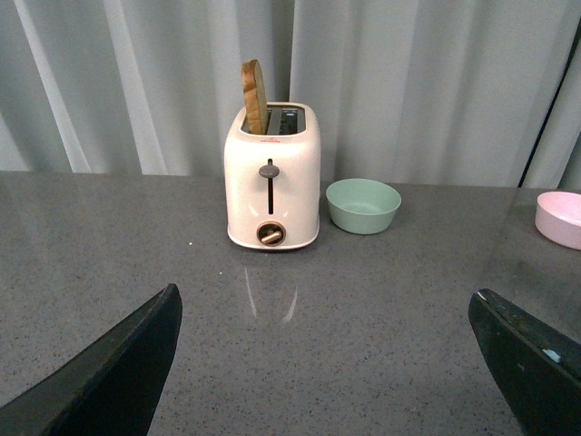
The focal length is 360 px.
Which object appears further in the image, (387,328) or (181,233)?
(181,233)

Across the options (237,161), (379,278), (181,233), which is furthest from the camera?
(181,233)

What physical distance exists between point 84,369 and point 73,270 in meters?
0.495

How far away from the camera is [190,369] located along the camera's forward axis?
1.174ft

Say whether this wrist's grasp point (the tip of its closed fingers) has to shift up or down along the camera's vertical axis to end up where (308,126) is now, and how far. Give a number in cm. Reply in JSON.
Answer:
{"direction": "up", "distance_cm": 15.3}

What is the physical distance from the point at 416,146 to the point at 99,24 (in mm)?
605

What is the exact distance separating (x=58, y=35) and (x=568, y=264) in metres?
0.883

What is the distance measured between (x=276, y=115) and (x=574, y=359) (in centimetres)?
53.9

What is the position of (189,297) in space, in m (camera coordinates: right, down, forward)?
(-0.124, 0.092, 0.446)

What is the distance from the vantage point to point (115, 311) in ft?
1.395

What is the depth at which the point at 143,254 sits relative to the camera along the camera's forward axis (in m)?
0.521

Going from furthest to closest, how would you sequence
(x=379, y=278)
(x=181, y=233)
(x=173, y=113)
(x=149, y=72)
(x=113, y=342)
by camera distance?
(x=173, y=113) → (x=149, y=72) → (x=181, y=233) → (x=379, y=278) → (x=113, y=342)

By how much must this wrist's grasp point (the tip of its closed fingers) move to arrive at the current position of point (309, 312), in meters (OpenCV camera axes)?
(0.014, 0.084, 0.327)

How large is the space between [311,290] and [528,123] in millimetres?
533

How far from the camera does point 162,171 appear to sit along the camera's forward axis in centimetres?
74.1

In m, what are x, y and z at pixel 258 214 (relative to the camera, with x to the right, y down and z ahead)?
(-0.042, -0.011, 0.479)

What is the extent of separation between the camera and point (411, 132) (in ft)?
2.242

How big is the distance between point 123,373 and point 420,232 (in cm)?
56.8

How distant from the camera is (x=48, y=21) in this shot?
1.944 feet

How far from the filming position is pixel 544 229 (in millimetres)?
578

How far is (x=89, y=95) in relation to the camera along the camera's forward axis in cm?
67.5

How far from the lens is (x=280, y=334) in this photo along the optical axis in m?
0.398

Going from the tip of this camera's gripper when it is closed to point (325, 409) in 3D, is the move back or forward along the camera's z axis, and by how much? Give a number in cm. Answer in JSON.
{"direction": "forward", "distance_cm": 22.3}

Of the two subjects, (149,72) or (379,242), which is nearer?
(379,242)

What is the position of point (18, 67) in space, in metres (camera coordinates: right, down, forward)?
(-0.493, -0.282, 0.652)

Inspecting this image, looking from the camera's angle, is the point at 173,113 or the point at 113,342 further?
the point at 173,113

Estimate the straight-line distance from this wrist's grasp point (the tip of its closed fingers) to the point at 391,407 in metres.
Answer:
0.281
